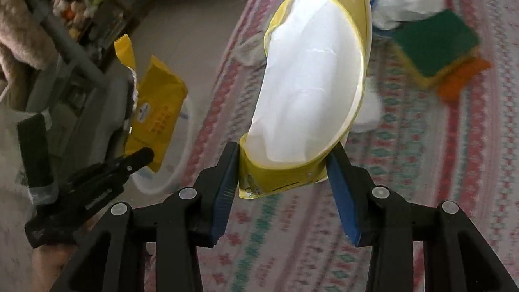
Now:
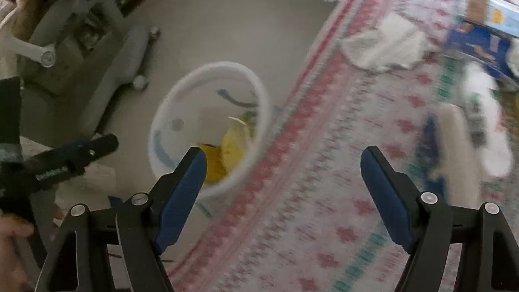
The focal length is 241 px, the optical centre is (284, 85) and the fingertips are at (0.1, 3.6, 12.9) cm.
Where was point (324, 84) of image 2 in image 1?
[228, 86]
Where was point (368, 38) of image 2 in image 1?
[253, 41]
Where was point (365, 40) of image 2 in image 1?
[251, 43]
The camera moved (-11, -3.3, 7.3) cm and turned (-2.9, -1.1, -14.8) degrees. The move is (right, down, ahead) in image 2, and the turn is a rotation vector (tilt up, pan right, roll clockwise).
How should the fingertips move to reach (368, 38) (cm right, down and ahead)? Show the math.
Match in image 1: (253, 41)
Lens distortion: small
Corrected for the turn = (253, 41) rotated by (2.9, 1.1, 14.8) degrees = (271, 23)
Disparity in x = 271 - 368 = -97 px
Pixels from centre = 271 - 284 = -13 px
Depth = (focal length * move right - pixels from centre * move ahead) / disparity = (241 * (-11) - (-13) * 7.3) / (-97) = (-2651 - (-94.9)) / (-97) = -2556.1 / (-97) = 26.4 cm
Right of the camera ≈ 9.7 cm
Down from the camera ≈ -5.5 cm
From the fingertips = (right, down, depth) - fingertips = (9.7, -5.5, 26.4) - (0.1, 3.6, 12.9) = (9.6, -9.1, 13.5) cm
Between the fingers? no
